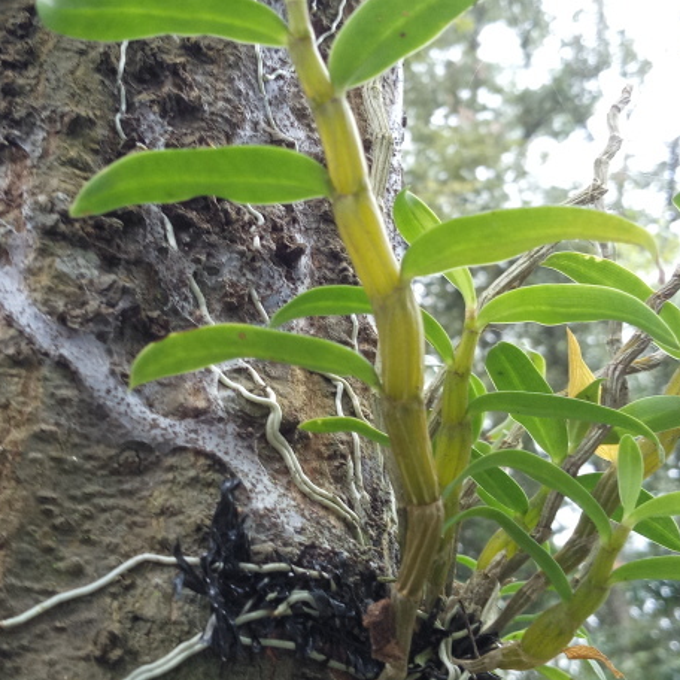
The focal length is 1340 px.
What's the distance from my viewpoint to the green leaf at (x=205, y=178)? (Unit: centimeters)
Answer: 34.6
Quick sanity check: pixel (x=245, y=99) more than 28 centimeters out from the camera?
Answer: yes
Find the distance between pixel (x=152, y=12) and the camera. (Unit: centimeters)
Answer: 33.6
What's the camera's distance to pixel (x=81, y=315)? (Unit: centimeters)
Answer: 47.3
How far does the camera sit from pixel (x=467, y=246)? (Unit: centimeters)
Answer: 35.1
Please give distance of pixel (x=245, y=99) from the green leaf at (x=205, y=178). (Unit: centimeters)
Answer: 22.0
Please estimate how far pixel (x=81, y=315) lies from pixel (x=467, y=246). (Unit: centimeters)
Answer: 17.3
